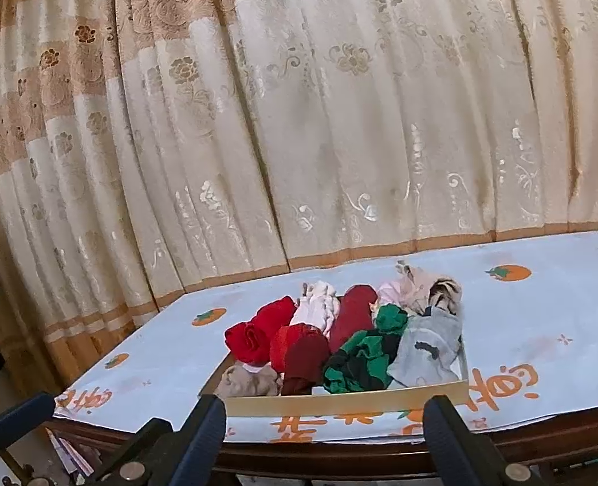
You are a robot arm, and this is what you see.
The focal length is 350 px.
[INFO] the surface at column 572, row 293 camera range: 16.3in
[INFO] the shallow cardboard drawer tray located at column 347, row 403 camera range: 12.7in
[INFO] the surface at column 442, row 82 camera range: 26.1in
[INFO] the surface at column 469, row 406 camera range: 11.1in
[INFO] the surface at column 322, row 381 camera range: 14.7in
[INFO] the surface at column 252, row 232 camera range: 35.3in
